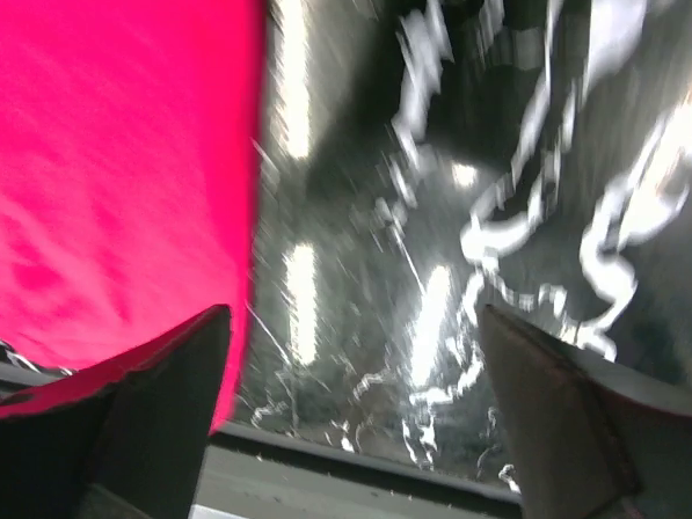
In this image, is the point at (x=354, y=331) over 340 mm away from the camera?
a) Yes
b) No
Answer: b
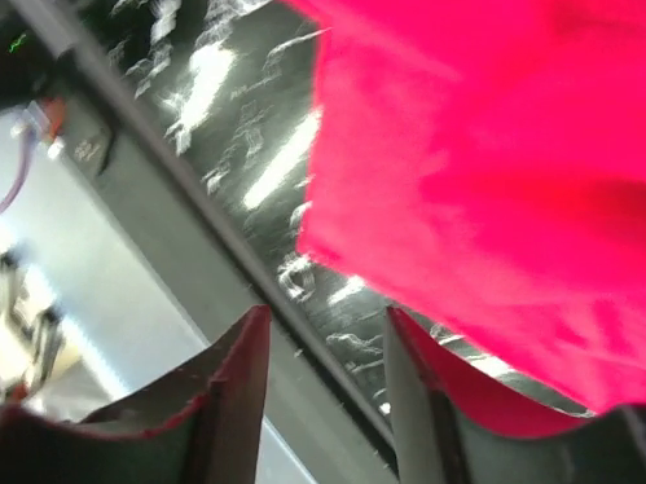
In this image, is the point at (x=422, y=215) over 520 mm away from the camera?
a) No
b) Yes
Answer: a
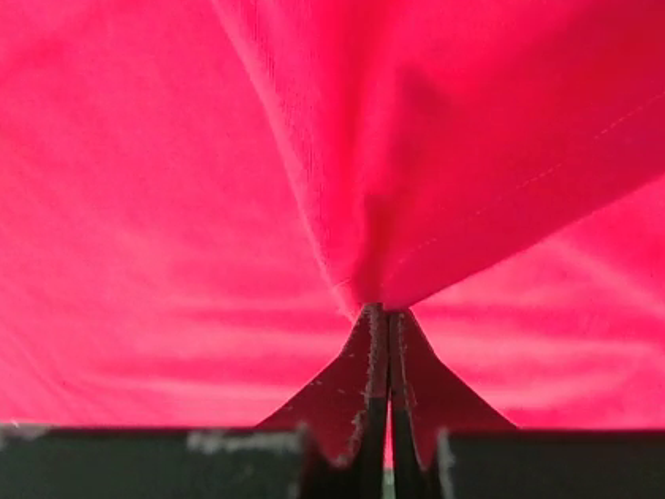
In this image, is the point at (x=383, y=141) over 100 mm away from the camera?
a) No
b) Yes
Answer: b
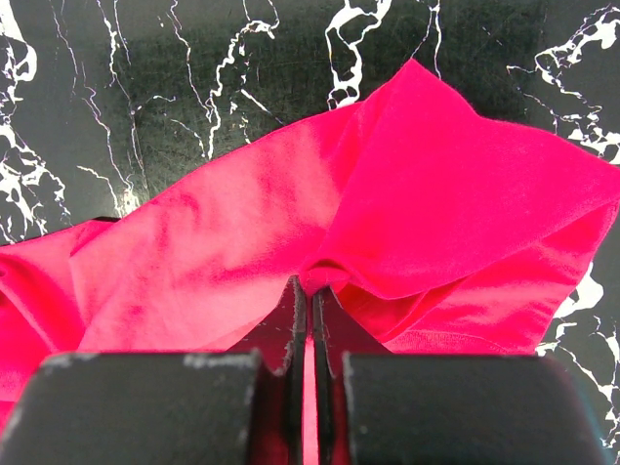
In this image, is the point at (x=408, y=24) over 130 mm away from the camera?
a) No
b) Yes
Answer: b
